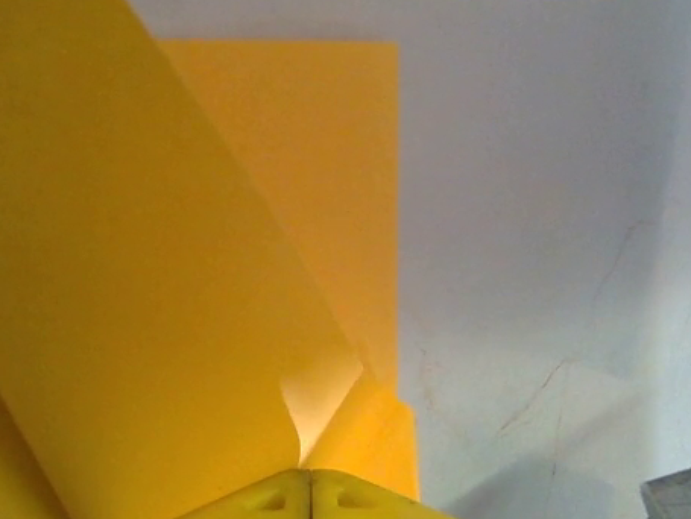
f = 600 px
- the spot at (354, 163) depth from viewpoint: 8.9 centimetres.
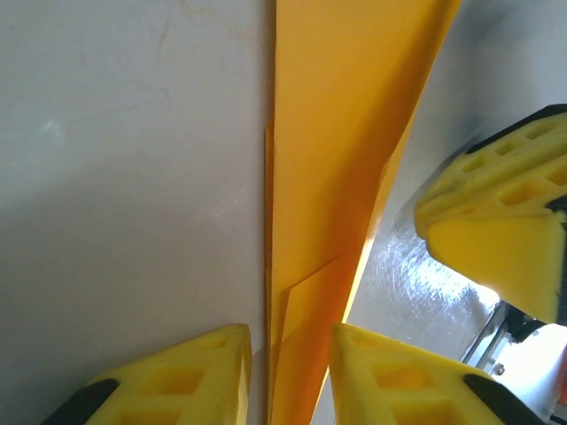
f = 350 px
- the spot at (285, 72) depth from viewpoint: 8.4 centimetres.
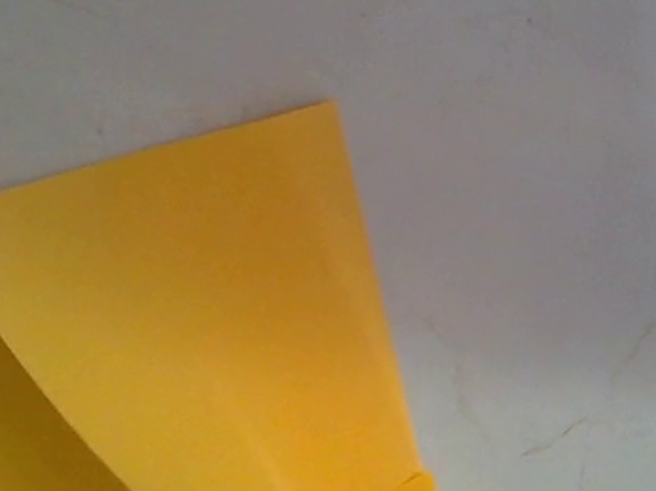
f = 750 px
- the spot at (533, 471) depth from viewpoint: 22.9 centimetres.
